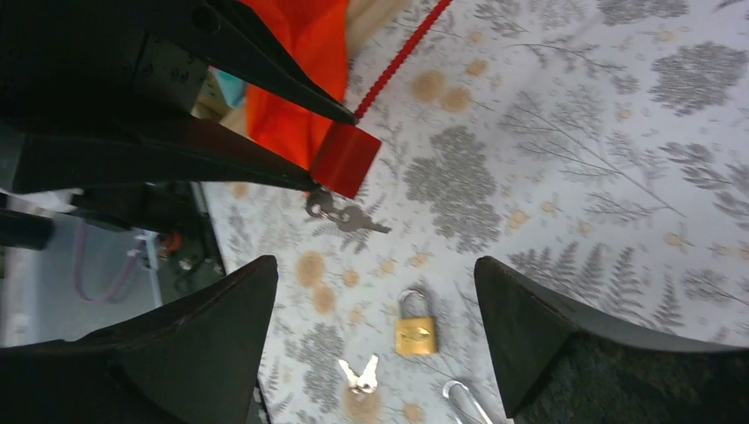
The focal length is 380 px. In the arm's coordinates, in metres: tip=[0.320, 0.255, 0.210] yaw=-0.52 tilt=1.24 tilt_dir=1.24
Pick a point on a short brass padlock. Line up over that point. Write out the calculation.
Short brass padlock: at (414, 329)
Spot straight below the gripper: (494, 305)
Error right in the image ≈ -0.070 m
Error up in the image ≈ -0.017 m
Image right, in the arm's axes = (cos(yaw), sin(yaw)) = (cos(-0.52), sin(-0.52)) = (0.868, -0.497)
Image up, in the arm's axes = (-sin(yaw), cos(yaw)) = (0.497, 0.868)
Move = error right * image right + error up * image up = -0.070 * (0.868, -0.497) + (-0.017) * (0.497, 0.868) = (-0.069, 0.020) m
Goal = tip + move = (0.320, 0.255) + (-0.069, 0.020) = (0.251, 0.275) m
Length of the move = sqrt((-0.069)^2 + 0.020^2) = 0.072 m
Lined up to begin with (within 0.02 m)? 0.072 >= 0.02, so no
